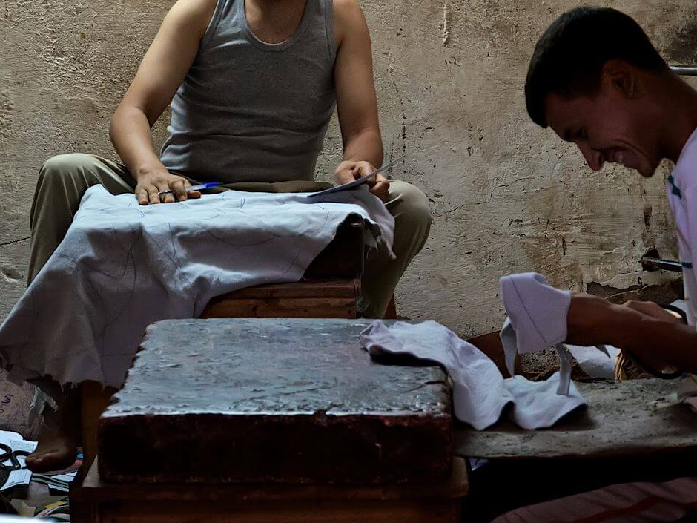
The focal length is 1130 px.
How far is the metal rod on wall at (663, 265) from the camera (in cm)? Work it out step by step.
Edges: (640, 263), (682, 265)
Physical size ≈ 14.2 cm
Size in the image = sqrt((682 - 640)^2 + (265 - 263)^2) = 42 px
Depth = focal length * physical size / size in the image = 1130 * 14.2 / 42 = 382.0 cm
